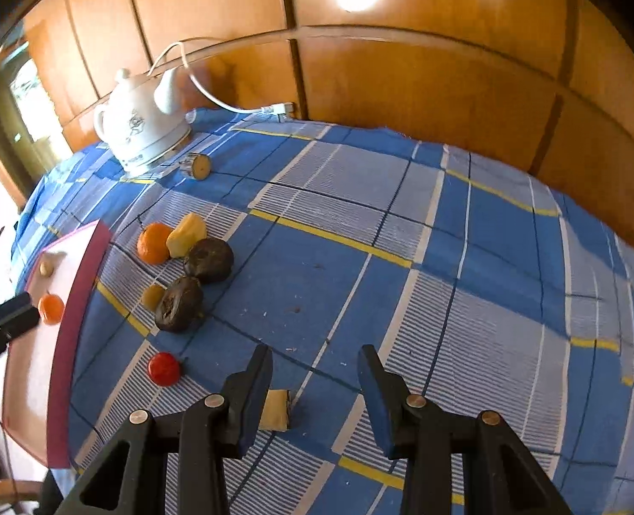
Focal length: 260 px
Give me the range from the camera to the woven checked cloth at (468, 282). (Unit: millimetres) Approximately 190 millimeters.
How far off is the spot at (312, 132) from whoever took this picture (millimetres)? The spot at (312, 132) sits about 353 millimeters away.
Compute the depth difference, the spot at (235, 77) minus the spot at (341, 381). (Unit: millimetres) 226 millimeters farther.
